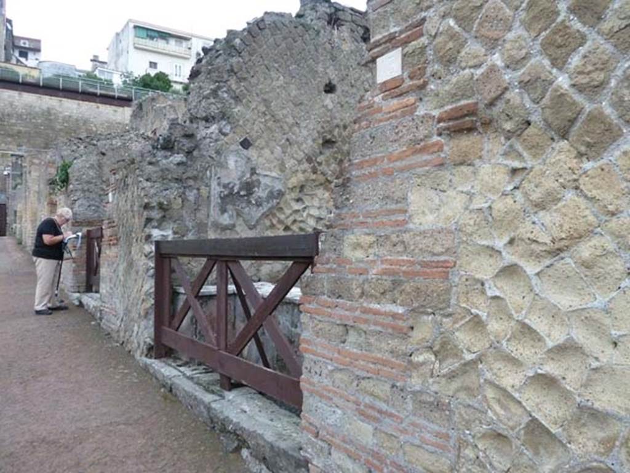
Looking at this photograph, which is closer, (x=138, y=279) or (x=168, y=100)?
(x=138, y=279)

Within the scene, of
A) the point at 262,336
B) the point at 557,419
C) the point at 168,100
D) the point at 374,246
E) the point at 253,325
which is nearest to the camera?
the point at 557,419

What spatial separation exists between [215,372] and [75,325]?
3.49 metres

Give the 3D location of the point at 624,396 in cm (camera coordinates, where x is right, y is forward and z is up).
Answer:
(84, 136, -43)

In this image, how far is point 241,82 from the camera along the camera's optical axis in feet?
18.5

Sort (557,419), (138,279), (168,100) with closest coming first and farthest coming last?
(557,419), (138,279), (168,100)

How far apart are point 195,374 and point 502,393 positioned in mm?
2972

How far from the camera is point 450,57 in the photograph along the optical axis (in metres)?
1.88

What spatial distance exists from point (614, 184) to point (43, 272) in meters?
7.61

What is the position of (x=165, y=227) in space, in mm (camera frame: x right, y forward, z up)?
(-1490, 5000, 92)

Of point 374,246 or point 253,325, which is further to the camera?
point 253,325

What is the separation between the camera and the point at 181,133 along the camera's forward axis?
5328 mm

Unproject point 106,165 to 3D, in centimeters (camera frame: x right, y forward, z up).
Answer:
(-441, 1061, 149)

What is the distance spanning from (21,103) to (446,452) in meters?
32.7

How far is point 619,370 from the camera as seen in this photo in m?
1.38

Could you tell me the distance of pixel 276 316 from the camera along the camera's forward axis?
12.8 feet

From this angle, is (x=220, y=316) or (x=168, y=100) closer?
(x=220, y=316)

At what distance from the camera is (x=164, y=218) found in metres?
5.01

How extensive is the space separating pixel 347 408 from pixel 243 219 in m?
3.57

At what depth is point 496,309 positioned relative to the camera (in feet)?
5.56

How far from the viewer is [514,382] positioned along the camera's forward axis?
5.34 feet

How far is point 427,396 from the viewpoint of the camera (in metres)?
1.90

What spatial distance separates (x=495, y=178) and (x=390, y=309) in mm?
676
